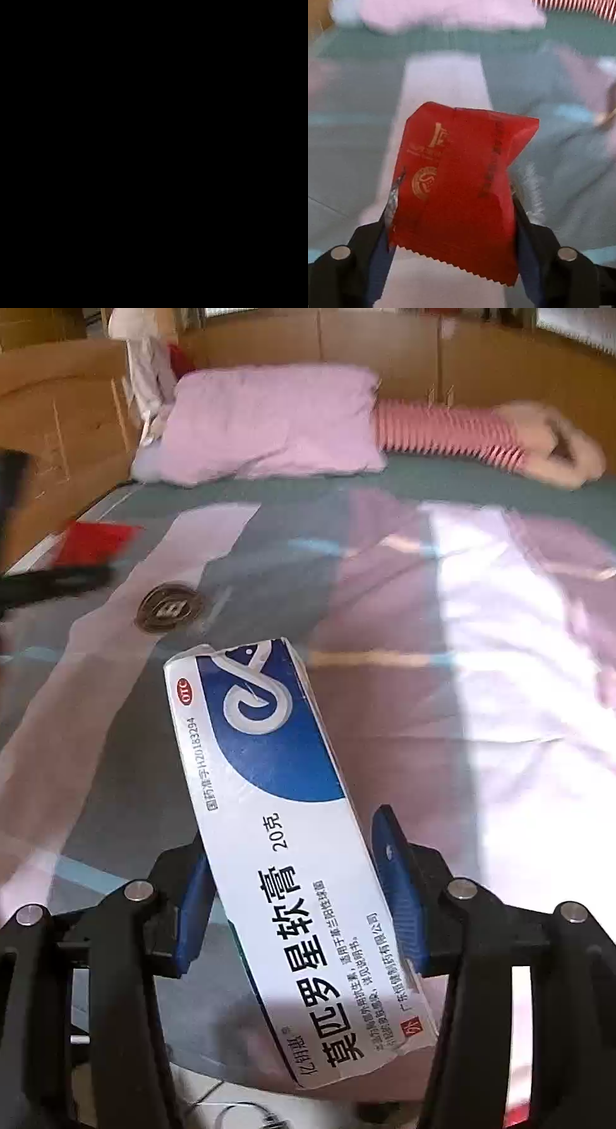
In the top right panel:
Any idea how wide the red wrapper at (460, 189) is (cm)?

I'd estimate 5 cm.

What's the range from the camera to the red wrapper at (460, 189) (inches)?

I'd say 4 in.

